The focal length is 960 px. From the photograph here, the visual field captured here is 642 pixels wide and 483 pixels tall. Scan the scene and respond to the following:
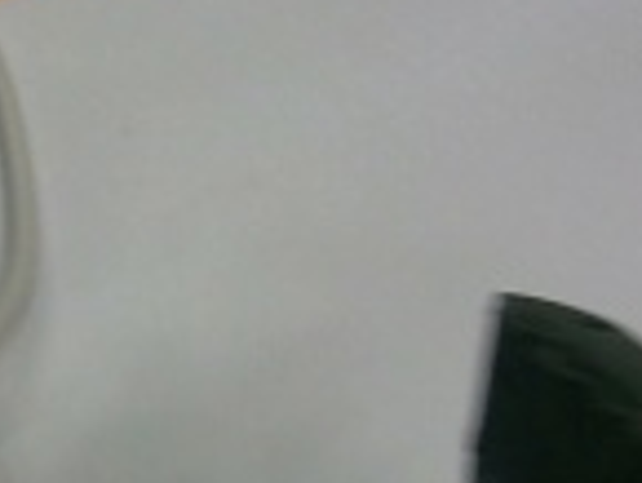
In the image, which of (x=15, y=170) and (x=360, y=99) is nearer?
(x=15, y=170)

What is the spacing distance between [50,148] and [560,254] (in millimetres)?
138

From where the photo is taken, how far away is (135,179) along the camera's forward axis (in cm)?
26.0

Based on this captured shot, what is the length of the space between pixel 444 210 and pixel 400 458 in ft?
0.255

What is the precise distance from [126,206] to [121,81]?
0.049m

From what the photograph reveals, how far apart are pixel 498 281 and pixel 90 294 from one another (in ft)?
0.337

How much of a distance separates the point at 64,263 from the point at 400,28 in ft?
0.452

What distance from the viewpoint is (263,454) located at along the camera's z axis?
0.213 metres

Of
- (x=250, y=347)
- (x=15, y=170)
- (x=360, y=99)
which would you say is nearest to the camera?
(x=250, y=347)

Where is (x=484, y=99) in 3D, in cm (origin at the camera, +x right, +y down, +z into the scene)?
(4.5, -4.1, 30.1)

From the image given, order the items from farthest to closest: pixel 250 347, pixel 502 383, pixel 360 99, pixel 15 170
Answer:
pixel 360 99
pixel 15 170
pixel 250 347
pixel 502 383

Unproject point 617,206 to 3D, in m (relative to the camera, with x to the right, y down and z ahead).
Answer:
(0.077, -0.009, 0.280)

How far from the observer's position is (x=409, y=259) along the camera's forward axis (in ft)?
0.842

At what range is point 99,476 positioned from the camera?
0.202 m

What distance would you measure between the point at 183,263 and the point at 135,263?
0.041 feet

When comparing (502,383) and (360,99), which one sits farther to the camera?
(360,99)

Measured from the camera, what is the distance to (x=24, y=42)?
29.0 centimetres

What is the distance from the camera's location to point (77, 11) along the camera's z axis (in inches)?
11.90

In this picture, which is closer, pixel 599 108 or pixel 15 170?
pixel 15 170

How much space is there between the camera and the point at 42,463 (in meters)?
0.201

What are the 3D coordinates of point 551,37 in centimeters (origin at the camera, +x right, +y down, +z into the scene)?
(6.8, -6.2, 32.5)

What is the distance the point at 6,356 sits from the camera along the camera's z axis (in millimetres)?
218

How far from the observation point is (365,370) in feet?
0.763
